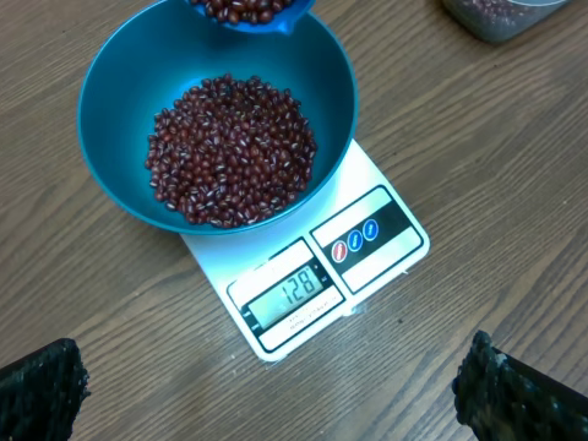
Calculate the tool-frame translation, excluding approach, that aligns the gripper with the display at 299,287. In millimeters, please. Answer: 15 millimeters right / 98 millimeters down
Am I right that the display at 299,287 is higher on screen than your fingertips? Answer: Yes
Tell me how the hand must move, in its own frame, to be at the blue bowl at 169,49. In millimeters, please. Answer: 79 millimeters left / 58 millimeters up / 240 millimeters forward
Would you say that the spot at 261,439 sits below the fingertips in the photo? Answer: Yes
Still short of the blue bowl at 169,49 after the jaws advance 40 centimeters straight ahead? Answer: No
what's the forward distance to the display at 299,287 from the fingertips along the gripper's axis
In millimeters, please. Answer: 168 millimeters
